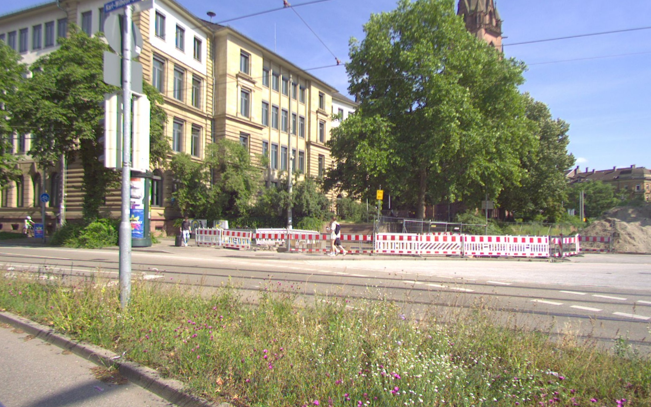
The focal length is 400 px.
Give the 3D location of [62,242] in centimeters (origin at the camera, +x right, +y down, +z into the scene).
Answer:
(-1576, 226, 2326)

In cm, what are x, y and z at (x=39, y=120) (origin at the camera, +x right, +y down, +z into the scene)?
(-1485, -420, 2026)

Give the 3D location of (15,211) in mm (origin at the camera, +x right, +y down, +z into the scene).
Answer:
(-27829, 711, 34777)

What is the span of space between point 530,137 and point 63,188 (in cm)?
3850

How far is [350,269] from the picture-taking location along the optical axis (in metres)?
13.9

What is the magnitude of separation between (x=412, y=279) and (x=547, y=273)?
17.2 feet

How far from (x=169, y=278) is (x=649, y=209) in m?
41.2

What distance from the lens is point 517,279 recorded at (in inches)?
434

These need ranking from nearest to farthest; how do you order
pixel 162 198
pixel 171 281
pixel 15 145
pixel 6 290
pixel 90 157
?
pixel 6 290
pixel 171 281
pixel 90 157
pixel 162 198
pixel 15 145

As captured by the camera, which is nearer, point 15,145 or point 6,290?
point 6,290

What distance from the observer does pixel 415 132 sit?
3341 centimetres

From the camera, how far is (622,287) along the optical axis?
32.4 ft

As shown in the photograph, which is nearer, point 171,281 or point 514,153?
point 171,281

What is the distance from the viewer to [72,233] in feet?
77.3

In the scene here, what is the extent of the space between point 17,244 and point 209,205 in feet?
40.4

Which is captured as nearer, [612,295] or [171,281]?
[612,295]

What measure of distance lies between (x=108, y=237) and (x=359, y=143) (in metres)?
19.8

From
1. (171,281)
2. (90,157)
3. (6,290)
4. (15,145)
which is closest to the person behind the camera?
(6,290)

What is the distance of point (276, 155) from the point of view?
4601cm

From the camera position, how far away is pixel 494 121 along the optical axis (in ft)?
129

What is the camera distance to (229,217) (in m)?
30.6

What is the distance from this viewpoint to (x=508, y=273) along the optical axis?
12.7 metres

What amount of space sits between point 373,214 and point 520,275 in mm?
46082
